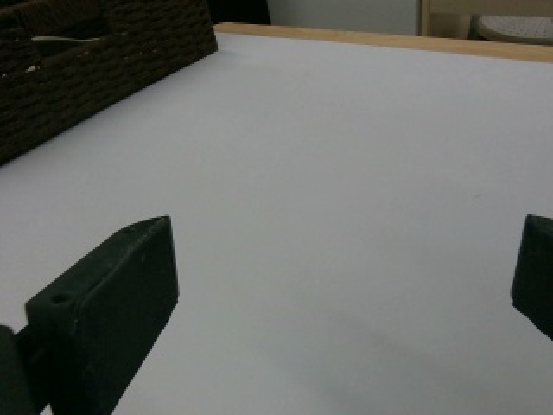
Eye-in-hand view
How far off is the surface at (x=394, y=223) from whoever took this picture? Roughly 233 millimetres from the viewpoint.
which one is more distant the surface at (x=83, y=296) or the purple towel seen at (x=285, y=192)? I don't see the purple towel anywhere in the frame.
Say how far the surface at (x=184, y=208) is from the basket seen at (x=75, y=66). Around 244 millimetres.
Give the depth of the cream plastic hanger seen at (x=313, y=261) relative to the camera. I can't see the cream plastic hanger here.
Tell me how far it is between the surface at (x=44, y=196) and the surface at (x=343, y=230). Close to 266 millimetres.
